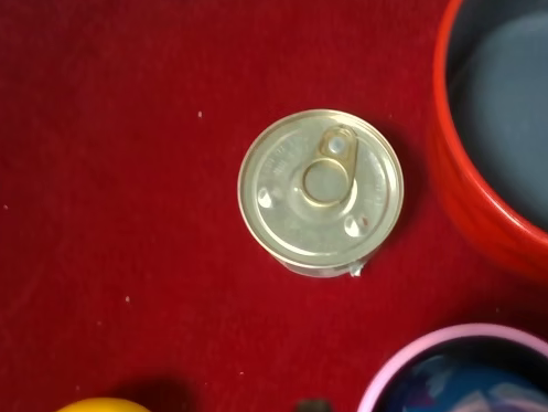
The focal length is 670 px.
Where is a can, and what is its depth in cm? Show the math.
Position in the image: (321, 178)
Edges: (255, 140), (385, 239)
Span in pixels = √((385 − 255)² + (239 − 140)²) = 163 px
Real span ≈ 6.7 cm
Depth = focal length × real span / span in pixels = 670 × 6.7 / 163 = 27.5 cm
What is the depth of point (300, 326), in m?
0.288
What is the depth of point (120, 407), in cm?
24.8
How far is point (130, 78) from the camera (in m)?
0.318
